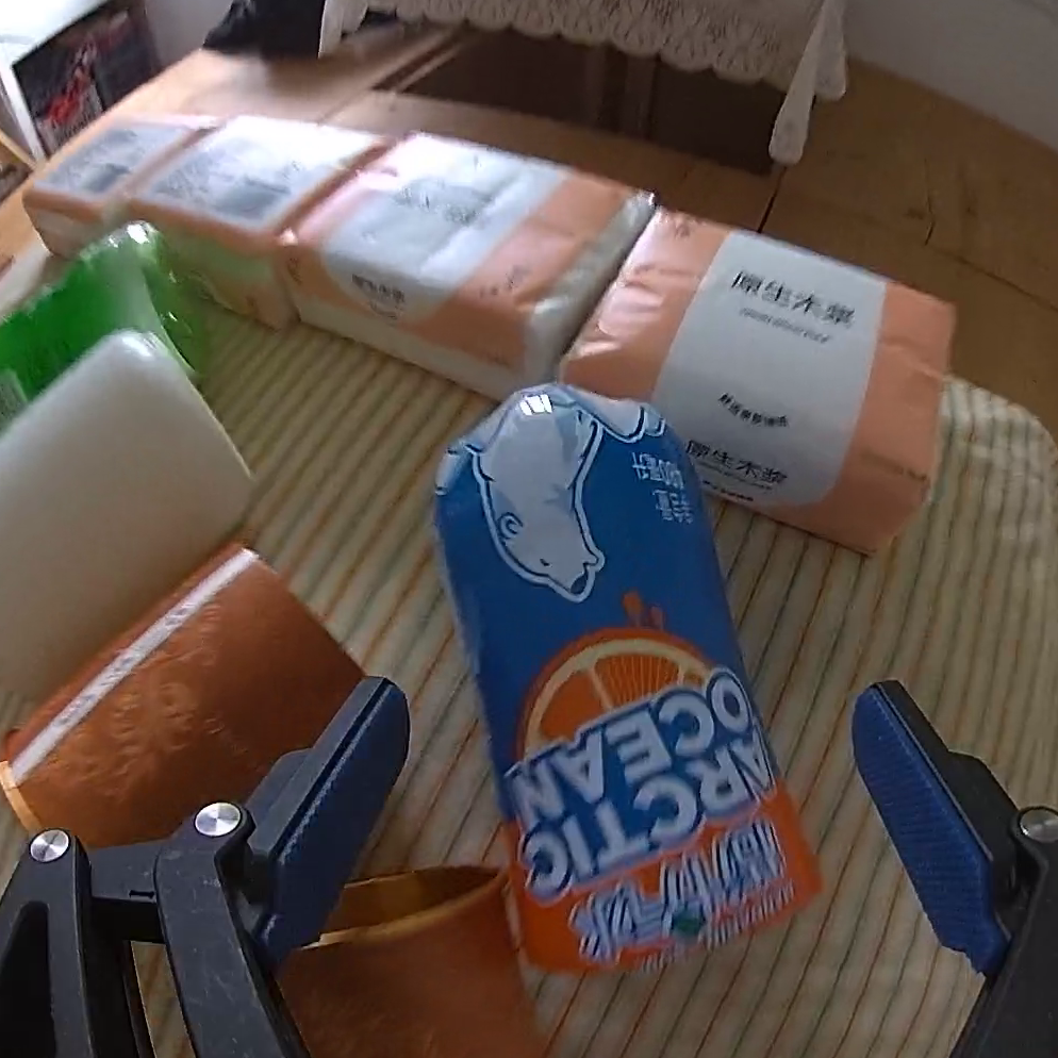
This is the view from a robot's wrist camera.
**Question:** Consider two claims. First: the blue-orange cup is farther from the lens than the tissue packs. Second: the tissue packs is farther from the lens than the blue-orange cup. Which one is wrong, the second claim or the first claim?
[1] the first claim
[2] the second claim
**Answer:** [1]

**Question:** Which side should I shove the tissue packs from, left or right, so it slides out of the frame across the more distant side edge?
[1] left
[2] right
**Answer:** [2]

